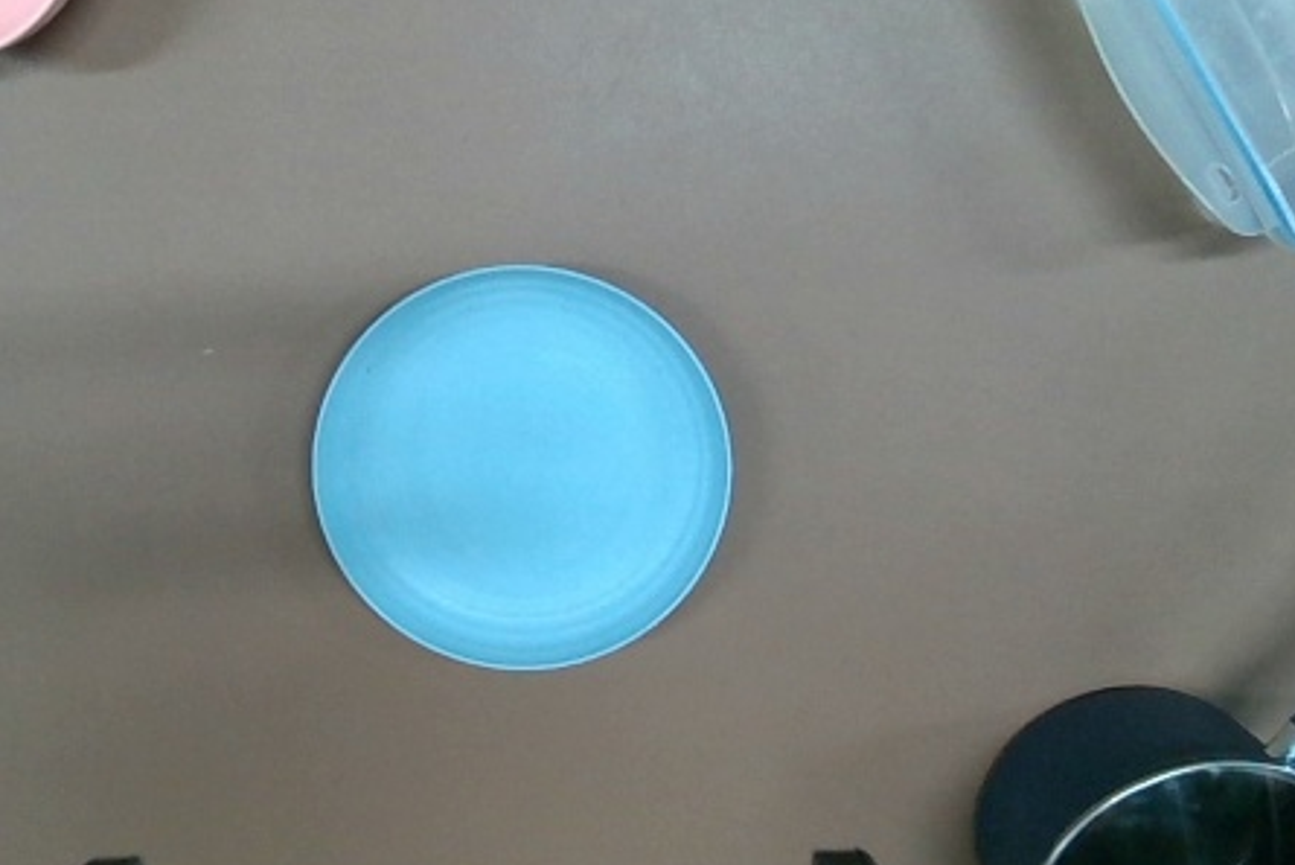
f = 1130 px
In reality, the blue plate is 0.202m wide.
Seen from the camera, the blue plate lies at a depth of 0.557m.
